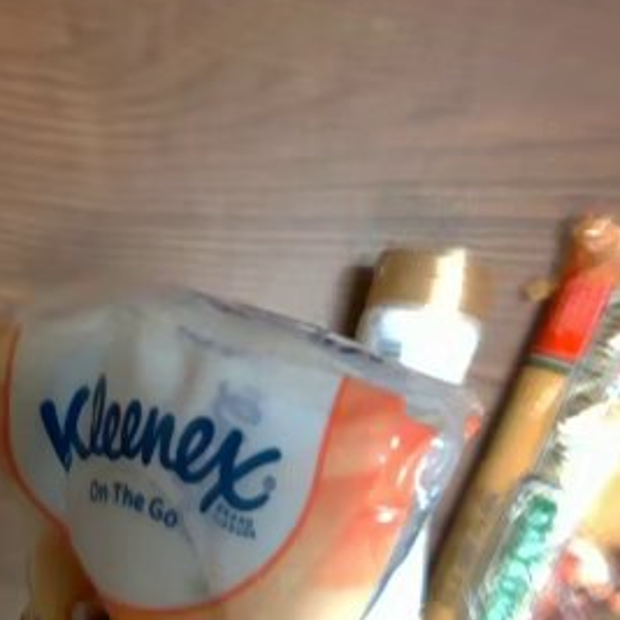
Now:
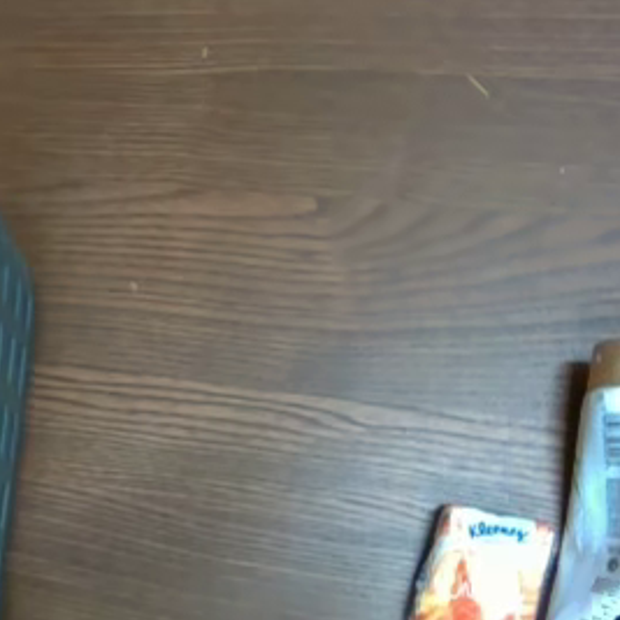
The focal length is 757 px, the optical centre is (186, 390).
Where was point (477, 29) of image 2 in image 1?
out of view
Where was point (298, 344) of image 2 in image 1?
[35, 226]
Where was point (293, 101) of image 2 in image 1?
out of view
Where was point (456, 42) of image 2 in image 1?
out of view
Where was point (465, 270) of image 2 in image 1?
[248, 144]
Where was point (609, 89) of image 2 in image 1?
out of view
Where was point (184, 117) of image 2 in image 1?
out of view
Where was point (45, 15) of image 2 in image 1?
out of view
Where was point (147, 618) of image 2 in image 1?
out of view
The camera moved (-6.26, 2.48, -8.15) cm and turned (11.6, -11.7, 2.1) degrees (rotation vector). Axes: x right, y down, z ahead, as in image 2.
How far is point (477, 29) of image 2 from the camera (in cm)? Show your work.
Same point in image 1: out of view, so can't triangulate
Estimated depth ≈ 46.5 cm
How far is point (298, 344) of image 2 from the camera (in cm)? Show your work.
Same point in image 1: (35, 226)
Lens distortion: small
Without the rotation = (35, 226) rotated by (-11.6, 11.7, -2.1) degrees = (191, 386)
Shift in x = 191 − 298 = -107 px
Pixels from centre = 191 − 186 = 5 px
Depth = (focal length × move right − pixels from centre × move ahead) / shift = (757 × (-6.26) − 5 × (-8.15)) / (-107) = (-4738.82 − (-40.75)) / (-107) = -4698.07 / (-107) = 43.9 cm
